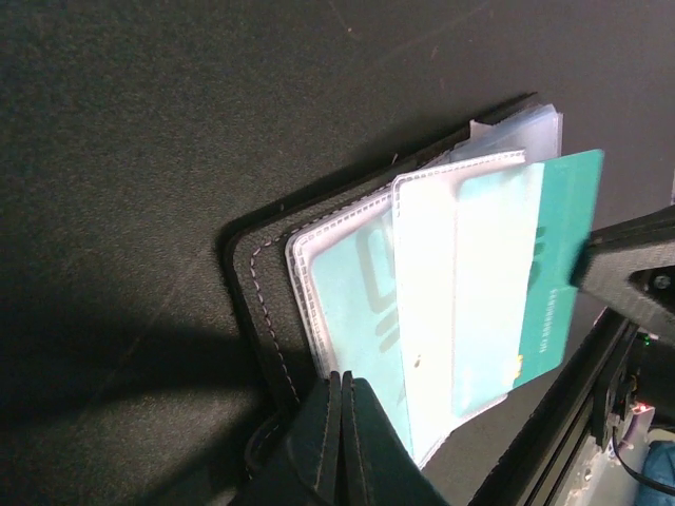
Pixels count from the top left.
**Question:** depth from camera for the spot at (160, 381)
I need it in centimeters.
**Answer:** 7.3cm

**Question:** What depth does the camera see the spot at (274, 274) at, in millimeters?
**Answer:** 84mm

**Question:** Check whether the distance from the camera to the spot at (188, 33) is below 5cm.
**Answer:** No

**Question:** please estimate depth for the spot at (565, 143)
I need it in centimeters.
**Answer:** 21.2cm

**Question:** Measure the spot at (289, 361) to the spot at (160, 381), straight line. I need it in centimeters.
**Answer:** 2.7cm

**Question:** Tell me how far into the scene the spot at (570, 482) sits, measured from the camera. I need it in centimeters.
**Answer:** 29.6cm

